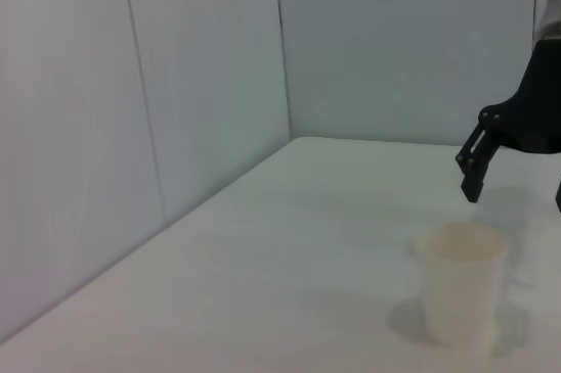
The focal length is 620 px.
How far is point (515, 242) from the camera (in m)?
0.661
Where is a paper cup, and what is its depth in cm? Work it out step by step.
Position in the image: (461, 290)
Edges: (451, 347), (464, 222)
Size in the image = √((464 − 451)² + (347 − 222)²) = 126 px
Actual size ≈ 10.0 cm
Depth = focal length × actual size / size in the image = 620 × 10.0 / 126 = 49.2 cm
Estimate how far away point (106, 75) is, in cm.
61.8
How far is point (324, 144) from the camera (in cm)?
101.2
